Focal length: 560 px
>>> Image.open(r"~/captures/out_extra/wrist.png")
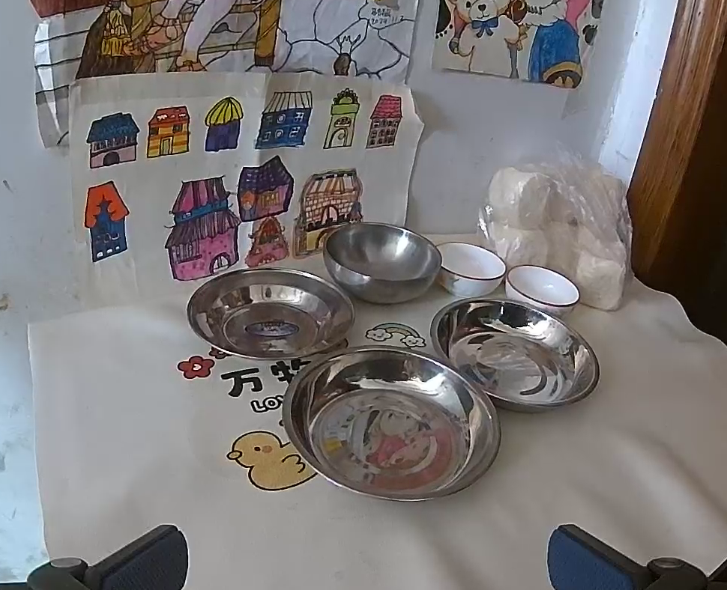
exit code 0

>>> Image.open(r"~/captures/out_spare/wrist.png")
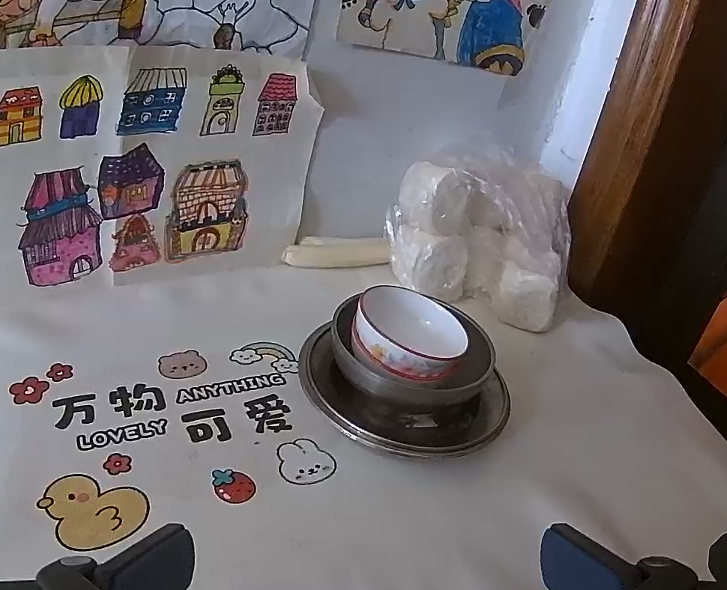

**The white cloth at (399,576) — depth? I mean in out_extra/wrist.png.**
~322 mm

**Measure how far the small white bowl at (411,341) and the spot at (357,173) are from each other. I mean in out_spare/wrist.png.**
~253 mm

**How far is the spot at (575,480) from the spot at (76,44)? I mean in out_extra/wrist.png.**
~549 mm

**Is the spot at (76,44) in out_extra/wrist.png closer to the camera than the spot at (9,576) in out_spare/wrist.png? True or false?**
False

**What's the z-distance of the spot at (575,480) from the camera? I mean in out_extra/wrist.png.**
~408 mm

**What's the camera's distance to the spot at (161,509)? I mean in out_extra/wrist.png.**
~342 mm

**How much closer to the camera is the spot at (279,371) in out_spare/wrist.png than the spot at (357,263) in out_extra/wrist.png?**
157 mm

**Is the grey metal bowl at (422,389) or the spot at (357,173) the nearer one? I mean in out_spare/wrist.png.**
The grey metal bowl at (422,389)

